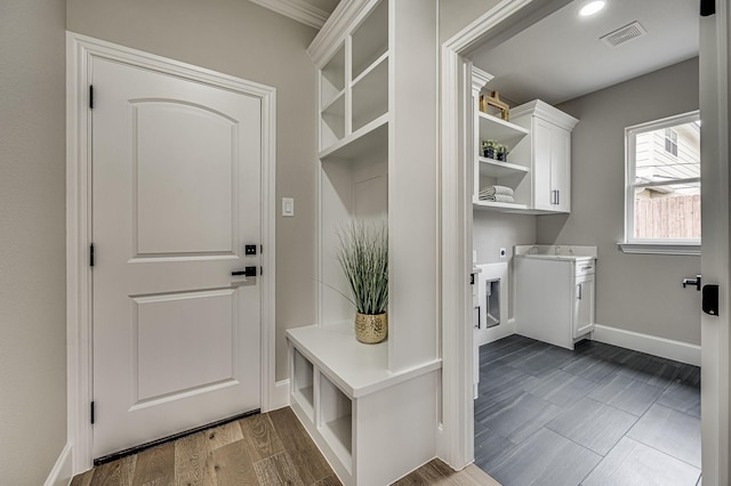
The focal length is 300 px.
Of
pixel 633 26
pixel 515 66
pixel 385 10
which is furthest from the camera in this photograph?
pixel 515 66

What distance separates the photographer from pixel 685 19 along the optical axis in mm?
2125

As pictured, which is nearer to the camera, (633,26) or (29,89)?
(29,89)

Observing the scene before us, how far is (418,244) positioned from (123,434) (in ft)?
5.76

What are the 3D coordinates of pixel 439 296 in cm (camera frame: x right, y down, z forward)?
(36, 26, 146)

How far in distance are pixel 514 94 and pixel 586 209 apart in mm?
1492

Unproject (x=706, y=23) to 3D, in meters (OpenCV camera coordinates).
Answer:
(0.97, -0.63, 0.84)

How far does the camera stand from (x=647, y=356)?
2785mm

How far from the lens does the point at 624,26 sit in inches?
87.3

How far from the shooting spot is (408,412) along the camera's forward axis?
137 centimetres

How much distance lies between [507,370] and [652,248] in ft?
6.08

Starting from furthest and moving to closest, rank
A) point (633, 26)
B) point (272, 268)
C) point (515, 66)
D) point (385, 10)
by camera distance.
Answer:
point (515, 66) > point (633, 26) > point (272, 268) > point (385, 10)

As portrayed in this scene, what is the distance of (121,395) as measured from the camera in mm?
1486

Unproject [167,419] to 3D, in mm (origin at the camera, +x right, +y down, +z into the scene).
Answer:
(-1064, 948, 1593)

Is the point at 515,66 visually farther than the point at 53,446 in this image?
Yes

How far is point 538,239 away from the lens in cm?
363

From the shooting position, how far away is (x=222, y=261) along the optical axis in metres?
1.72

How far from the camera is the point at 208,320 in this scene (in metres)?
1.69

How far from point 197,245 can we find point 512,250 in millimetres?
3121

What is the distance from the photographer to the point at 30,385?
105cm

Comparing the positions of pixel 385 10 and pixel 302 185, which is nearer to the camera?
pixel 385 10

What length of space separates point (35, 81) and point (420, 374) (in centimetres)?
195

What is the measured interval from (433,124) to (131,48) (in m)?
1.57
